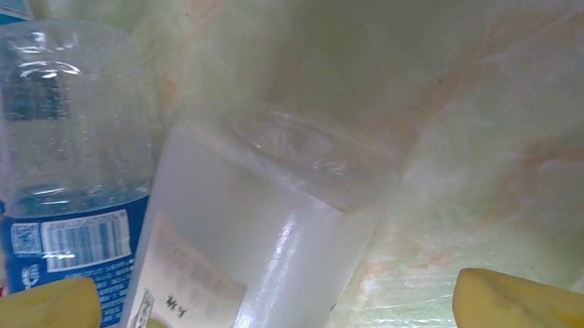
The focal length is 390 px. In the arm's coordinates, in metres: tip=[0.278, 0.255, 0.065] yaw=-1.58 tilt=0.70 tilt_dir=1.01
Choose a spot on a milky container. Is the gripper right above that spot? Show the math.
Milky container: pixel (266, 250)
Going straight down, the gripper lands at: (275, 293)
Gap right in the image ≈ -0.001 m
Gap up in the image ≈ 0.011 m
Image right, in the arm's axes = (cos(yaw), sin(yaw)) = (cos(-1.58), sin(-1.58)) = (-0.009, -1.000)
Image up, in the arm's axes = (-sin(yaw), cos(yaw)) = (1.000, -0.009)
Move = gap right × image right + gap up × image up = -0.001 × (-0.009, -1.000) + 0.011 × (1.000, -0.009) = (0.011, 0.001) m
Target = tip + move = (0.278, 0.255) + (0.011, 0.001) = (0.289, 0.256) m
Distance to move = √(0.011² + 0.001²) = 0.011 m
Lined up (within 0.02 m)? 0.011 < 0.02, so yes
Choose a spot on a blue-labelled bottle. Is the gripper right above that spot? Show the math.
Blue-labelled bottle: pixel (67, 152)
Going straight down, the gripper lands at: (275, 293)
Gap right in the image ≈ -0.098 m
Gap up in the image ≈ 0.029 m
Image right, in the arm's axes = (cos(yaw), sin(yaw)) = (cos(-1.58), sin(-1.58)) = (-0.009, -1.000)
Image up, in the arm's axes = (-sin(yaw), cos(yaw)) = (1.000, -0.009)
Move = gap right × image right + gap up × image up = -0.098 × (-0.009, -1.000) + 0.029 × (1.000, -0.009) = (0.030, 0.098) m
Target = tip + move = (0.278, 0.255) + (0.030, 0.098) = (0.308, 0.353) m
Distance to move = √(0.030² + 0.098²) = 0.102 m
Lined up (within 0.02 m)? 0.102 ≥ 0.02, so no
